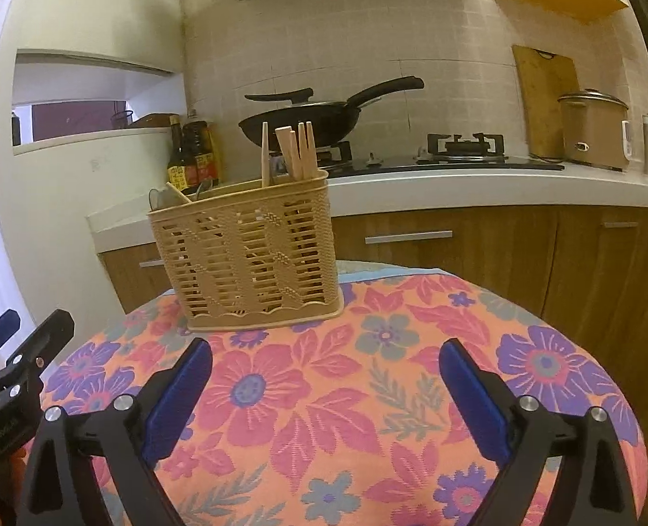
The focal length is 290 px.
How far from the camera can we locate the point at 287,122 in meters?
0.582

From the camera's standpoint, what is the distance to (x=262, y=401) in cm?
20.7

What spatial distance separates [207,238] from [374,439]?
22.6 centimetres

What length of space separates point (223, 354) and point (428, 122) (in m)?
0.960

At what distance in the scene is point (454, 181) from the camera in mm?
394

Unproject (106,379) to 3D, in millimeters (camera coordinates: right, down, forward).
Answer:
(-240, 128, 232)

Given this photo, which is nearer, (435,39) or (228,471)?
(228,471)

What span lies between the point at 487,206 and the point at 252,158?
85.4 centimetres

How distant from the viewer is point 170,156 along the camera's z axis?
0.857 metres

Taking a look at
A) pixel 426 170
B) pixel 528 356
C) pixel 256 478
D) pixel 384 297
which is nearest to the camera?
pixel 256 478

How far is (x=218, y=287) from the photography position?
0.284 metres

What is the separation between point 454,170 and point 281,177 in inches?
13.29

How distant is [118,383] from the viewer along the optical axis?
0.750 ft

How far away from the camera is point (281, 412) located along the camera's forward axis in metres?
0.197

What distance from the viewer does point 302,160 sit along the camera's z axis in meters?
0.233

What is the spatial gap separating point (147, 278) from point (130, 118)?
0.656 m

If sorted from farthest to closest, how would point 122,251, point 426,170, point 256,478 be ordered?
point 122,251, point 426,170, point 256,478

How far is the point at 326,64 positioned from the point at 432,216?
759mm

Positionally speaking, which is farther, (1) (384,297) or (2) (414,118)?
(2) (414,118)

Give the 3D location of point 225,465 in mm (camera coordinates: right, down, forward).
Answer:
(-68, 138, 153)

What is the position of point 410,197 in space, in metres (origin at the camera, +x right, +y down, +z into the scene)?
(0.130, -0.099, 0.416)

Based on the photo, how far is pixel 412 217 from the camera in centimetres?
43.8
